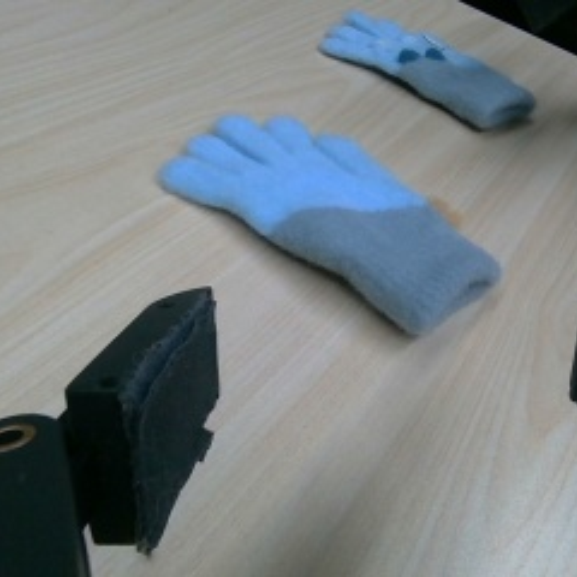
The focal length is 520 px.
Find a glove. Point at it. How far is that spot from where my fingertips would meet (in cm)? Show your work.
Where the fingertips would meet: pixel (395, 323), depth ≈ 11.4 cm
Glove: pixel (299, 183), depth ≈ 20.8 cm
Ahead = object depth − fingertip depth = 20.8 − 11.4 = 9.4 cm
Right of the fingertips ≈ -3.0 cm
Down from the fingertips ≈ -4.9 cm
Total distance = √(ahead² + right² + down²) = √(9.4² + (-3.0)² + (-4.9)²) = 11.0 cm
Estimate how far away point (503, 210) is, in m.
0.248
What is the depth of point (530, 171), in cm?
27.8
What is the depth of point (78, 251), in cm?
17.5
